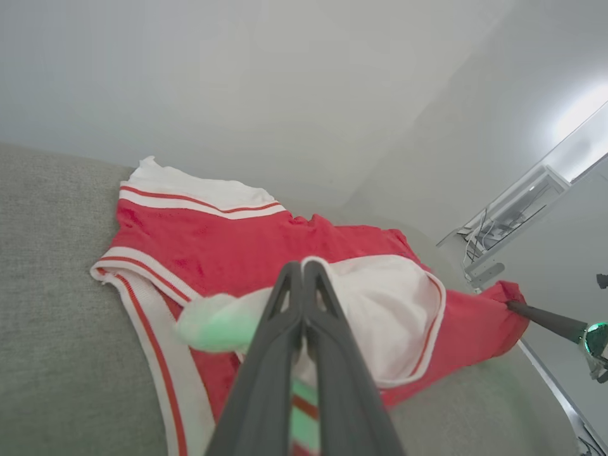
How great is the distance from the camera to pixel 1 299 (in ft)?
0.458

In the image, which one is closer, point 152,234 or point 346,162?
point 152,234

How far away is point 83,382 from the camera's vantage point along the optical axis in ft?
0.442

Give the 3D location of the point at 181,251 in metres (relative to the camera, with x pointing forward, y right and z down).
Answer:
(0.221, -0.086, 0.016)

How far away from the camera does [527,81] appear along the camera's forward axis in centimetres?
75.8

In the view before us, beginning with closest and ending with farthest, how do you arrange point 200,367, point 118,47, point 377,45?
point 200,367
point 118,47
point 377,45

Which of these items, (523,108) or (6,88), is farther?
(523,108)

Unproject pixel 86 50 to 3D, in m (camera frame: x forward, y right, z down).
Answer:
(0.338, -0.235, -0.193)

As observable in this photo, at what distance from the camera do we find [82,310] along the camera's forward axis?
156 mm

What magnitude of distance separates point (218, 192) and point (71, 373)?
0.199m

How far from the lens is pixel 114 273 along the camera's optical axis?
18.1 cm

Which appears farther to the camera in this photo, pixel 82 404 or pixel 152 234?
pixel 152 234

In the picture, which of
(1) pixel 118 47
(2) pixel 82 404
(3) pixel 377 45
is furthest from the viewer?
(3) pixel 377 45

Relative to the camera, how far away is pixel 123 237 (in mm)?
201

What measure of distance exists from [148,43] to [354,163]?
1.501ft

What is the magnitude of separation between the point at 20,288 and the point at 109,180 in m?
0.111

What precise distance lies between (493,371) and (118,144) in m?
0.573

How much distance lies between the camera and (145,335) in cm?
16.4

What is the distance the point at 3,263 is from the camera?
0.152 m

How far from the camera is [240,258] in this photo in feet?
0.820

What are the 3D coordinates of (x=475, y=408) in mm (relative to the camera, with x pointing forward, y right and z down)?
(291, 171, 179)

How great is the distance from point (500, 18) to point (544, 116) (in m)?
0.510

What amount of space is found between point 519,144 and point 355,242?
92.3 centimetres
